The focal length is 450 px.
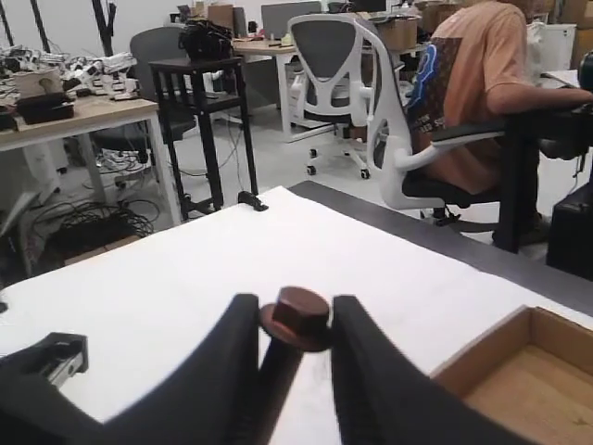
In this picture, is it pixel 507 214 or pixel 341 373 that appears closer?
pixel 341 373

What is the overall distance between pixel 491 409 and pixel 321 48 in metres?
2.56

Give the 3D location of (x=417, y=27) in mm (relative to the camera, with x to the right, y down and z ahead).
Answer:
(910, -1329, 3470)

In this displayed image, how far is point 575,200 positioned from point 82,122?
1717 mm

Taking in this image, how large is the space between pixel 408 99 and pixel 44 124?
1.28 m

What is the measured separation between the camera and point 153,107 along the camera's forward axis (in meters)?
1.72

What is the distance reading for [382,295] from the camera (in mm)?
546

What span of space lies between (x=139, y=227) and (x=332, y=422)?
191.2 centimetres

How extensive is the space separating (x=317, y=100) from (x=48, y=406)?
2807mm

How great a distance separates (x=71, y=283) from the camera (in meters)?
0.62

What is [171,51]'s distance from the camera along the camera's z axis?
273.0cm

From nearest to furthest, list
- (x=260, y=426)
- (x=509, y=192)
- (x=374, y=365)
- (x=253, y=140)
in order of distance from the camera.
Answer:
(x=374, y=365)
(x=260, y=426)
(x=509, y=192)
(x=253, y=140)

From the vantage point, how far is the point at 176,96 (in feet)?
7.50

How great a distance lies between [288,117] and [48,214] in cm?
192.0

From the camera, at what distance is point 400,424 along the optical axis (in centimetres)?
6.5

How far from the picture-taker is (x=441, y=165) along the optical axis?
1.60 metres

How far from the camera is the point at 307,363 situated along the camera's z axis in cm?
45.2

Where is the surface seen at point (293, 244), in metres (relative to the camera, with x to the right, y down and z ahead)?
(-0.006, 0.062, 0.678)

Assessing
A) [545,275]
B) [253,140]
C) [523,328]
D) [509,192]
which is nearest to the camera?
[523,328]

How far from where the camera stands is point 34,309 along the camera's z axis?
1.886 feet

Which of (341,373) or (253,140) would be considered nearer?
(341,373)

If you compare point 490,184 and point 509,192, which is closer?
point 509,192

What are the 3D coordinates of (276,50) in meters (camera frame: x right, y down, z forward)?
(-0.158, -1.150, 3.447)
